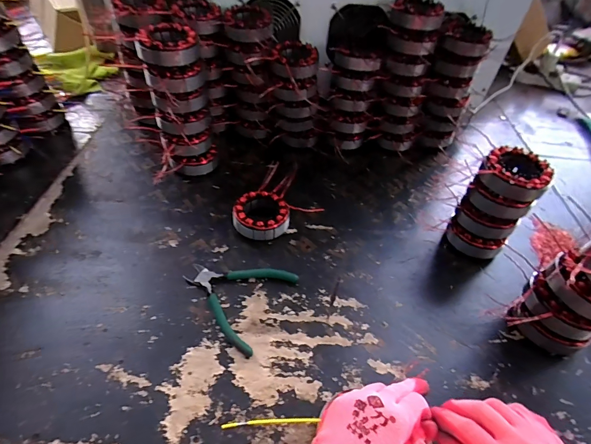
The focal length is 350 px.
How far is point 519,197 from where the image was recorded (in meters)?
0.470

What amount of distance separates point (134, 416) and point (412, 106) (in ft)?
2.173

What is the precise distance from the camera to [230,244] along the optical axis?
0.533 m

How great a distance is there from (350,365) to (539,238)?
0.402 m

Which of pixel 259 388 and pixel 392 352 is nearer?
pixel 259 388

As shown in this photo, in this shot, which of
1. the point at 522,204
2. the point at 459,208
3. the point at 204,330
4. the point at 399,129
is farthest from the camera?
the point at 399,129

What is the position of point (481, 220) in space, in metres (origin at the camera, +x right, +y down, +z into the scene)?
(0.273, -0.003, 0.508)

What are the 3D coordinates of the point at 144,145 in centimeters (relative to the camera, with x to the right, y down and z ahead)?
(-29.7, -14.9, 67.8)

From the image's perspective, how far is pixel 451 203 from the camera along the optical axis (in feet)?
1.924

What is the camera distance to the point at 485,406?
0.311 metres

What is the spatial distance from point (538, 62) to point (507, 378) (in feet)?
3.174

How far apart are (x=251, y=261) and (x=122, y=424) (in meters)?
0.246

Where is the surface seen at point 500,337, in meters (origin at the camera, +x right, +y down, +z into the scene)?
(0.271, 0.153, 0.456)

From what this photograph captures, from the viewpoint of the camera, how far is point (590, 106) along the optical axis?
104.9cm

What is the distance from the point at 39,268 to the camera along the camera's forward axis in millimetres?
472

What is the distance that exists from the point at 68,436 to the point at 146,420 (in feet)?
0.237

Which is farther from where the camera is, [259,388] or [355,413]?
[259,388]

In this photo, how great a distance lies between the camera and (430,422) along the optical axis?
1.061ft

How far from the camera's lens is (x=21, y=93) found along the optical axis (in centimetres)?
60.0

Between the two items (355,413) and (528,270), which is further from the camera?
(528,270)

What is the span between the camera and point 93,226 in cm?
53.2

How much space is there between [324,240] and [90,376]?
0.354 m

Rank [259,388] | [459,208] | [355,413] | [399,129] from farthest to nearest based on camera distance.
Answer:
[399,129], [459,208], [259,388], [355,413]
